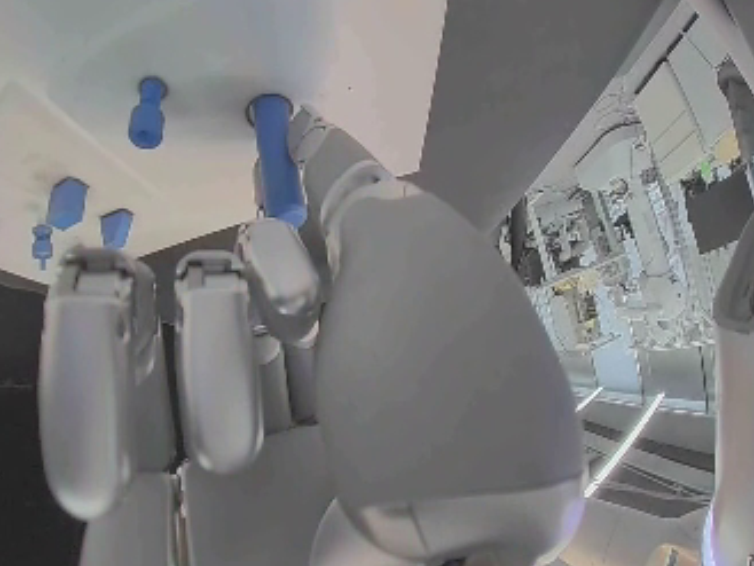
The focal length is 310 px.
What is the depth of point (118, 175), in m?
0.14
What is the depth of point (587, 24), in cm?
12.3
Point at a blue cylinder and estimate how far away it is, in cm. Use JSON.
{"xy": [271, 154], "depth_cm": 11.9}
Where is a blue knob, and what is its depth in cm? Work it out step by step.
Pixel: (147, 120)
Opposite edges: (145, 148), (150, 77)
Apparent size = sqrt((150 - 145)**2 + (148 - 77)**2) = 71 px
Physical size ~ 2.3 cm
Depth = focal length * physical size / apparent size = 310 * 2.3 / 71 = 10.0 cm
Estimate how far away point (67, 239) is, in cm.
17.3
